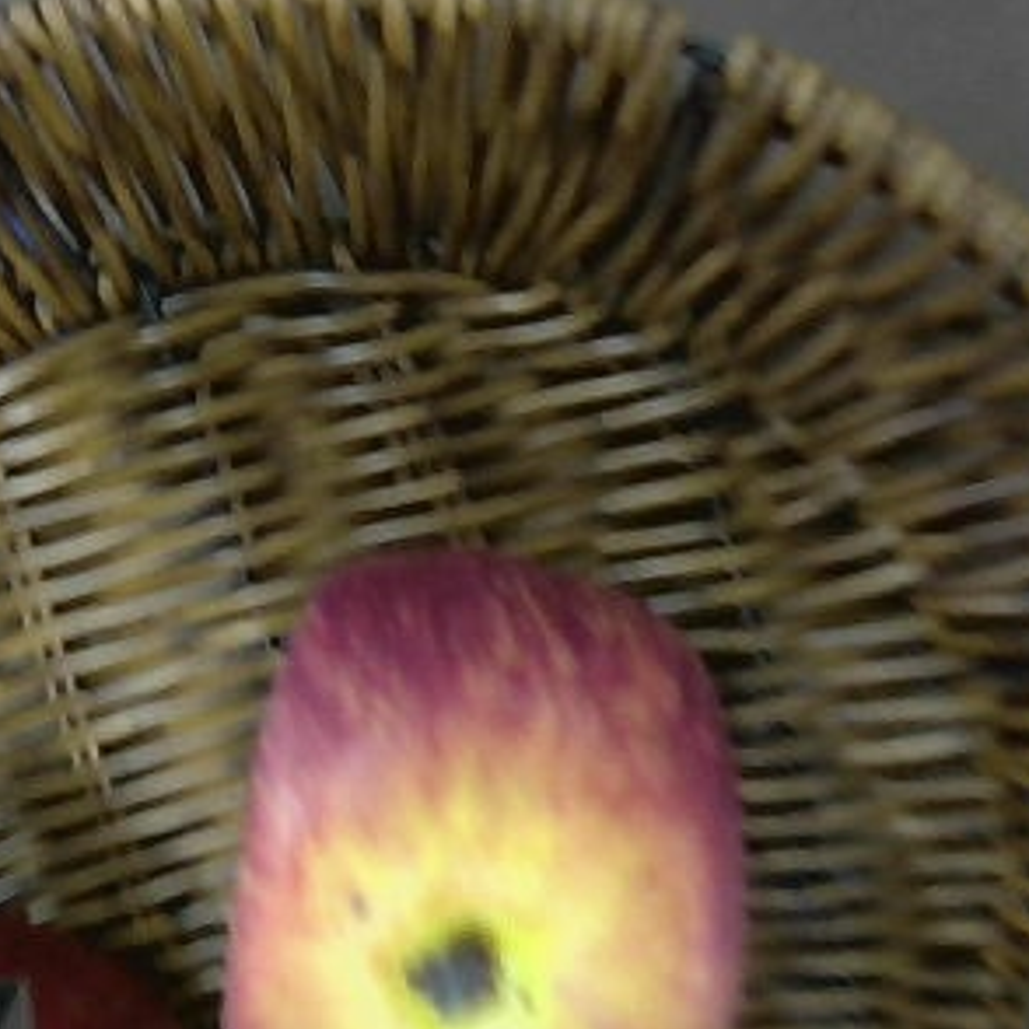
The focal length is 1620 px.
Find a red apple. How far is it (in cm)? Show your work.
Position in the image: (484, 943)
Edges: (246, 842), (742, 913)
Size in the image = √((742 − 246)² + (913 − 842)²) = 501 px
True size ≈ 5.3 cm
Distance = focal length × true size ÷ size in the image = 1620 × 5.3 ÷ 501 = 17.1 cm
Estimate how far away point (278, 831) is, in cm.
17.4
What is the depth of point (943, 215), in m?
0.176
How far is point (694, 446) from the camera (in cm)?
21.6
